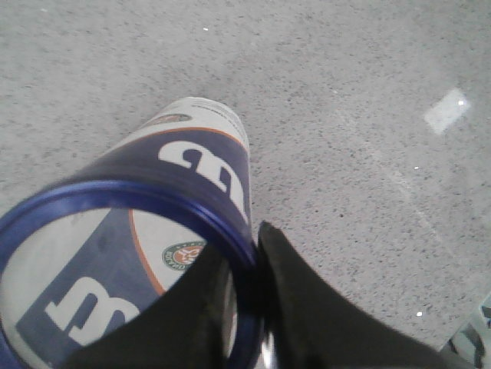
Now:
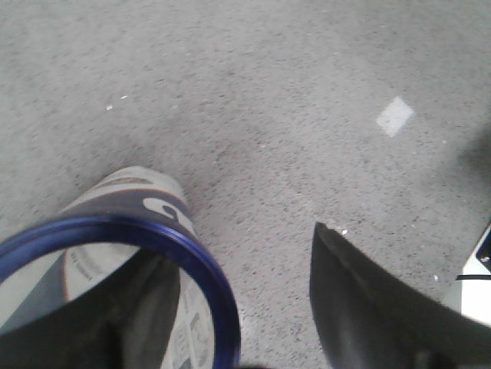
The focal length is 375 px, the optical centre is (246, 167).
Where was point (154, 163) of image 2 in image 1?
[229, 95]
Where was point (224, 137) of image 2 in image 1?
[298, 79]
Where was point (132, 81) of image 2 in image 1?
[215, 15]
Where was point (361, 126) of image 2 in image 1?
[437, 84]
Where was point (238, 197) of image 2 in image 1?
[307, 137]
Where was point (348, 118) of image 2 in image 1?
[424, 75]
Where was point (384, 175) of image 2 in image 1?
[456, 136]
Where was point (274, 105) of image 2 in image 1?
[349, 53]
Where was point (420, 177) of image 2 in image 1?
out of view
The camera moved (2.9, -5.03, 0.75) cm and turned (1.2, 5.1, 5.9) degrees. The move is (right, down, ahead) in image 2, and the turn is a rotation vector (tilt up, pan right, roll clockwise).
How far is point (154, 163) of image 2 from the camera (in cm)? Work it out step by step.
Same point in image 1: (229, 95)
Lens distortion: small
Corrected for the turn = (229, 95) rotated by (-1.2, -5.1, -5.9) degrees = (189, 106)
Parallax in y = 106 − 163 = -57 px
Pixels from centre = 106 − 167 = -61 px
Depth = (focal length × move down − pixels from centre × move ahead) ÷ parallax = (375 × (-5.03) − (-61) × 0.75) ÷ (-57) = (-1886.25 − (-45.75)) ÷ (-57) = -1840.5 ÷ (-57) = 32.3 cm
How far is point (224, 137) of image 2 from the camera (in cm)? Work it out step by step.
Same point in image 1: (298, 79)
Lens distortion: small
Corrected for the turn = (298, 79) rotated by (-1.2, -5.1, -5.9) degrees = (255, 85)
Parallax in y = 85 − 137 = -52 px
Pixels from centre = 85 − 167 = -82 px
Depth = (focal length × move down − pixels from centre × move ahead) ÷ parallax = (375 × (-5.03) − (-82) × 0.75) ÷ (-52) = (-1886.25 − (-61.5)) ÷ (-52) = -1824.75 ÷ (-52) = 35.1 cm
